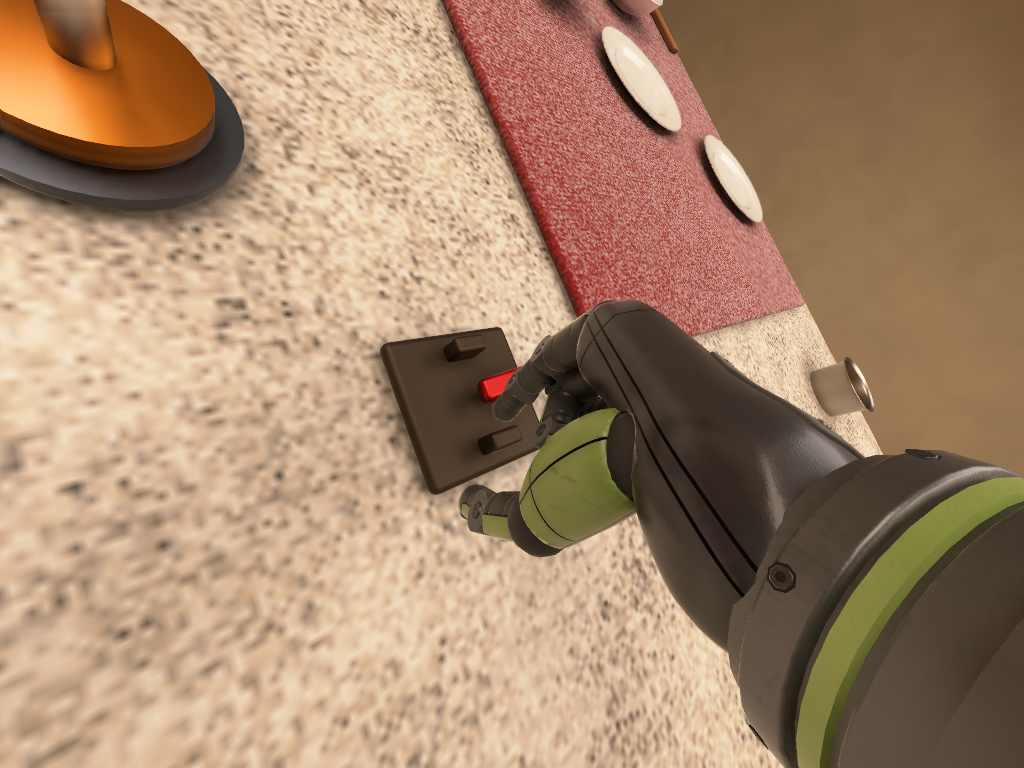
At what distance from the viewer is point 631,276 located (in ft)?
1.453

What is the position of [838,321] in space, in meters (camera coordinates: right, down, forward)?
(2.806, -0.537, 3.375)

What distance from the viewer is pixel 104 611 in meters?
0.151

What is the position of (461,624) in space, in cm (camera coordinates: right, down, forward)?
(-2.9, 13.8, 22.5)

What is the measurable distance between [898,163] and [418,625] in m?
4.380

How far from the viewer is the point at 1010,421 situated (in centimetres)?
278.8

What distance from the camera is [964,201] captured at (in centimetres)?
274.0

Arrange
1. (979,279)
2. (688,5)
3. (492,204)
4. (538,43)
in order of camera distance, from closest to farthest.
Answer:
(492,204), (538,43), (979,279), (688,5)

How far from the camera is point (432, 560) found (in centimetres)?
22.8

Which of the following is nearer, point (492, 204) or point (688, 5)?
point (492, 204)

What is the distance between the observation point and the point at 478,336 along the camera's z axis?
0.859 feet

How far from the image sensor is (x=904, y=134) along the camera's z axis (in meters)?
2.882

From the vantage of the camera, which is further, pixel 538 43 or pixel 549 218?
pixel 538 43

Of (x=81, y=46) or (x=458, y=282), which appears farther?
(x=458, y=282)

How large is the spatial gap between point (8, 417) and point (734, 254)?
2.656 ft

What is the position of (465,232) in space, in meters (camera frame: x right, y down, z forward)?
(-0.039, -0.129, 0.334)

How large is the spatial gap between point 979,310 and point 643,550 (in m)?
4.098

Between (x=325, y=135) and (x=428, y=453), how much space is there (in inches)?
9.53

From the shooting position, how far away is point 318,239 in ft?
0.833

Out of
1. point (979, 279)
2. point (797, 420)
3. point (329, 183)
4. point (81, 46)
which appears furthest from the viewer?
point (979, 279)

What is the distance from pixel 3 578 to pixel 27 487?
3.2 centimetres

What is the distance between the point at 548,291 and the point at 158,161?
0.902 ft

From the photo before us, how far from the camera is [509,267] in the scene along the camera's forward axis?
35.1 centimetres
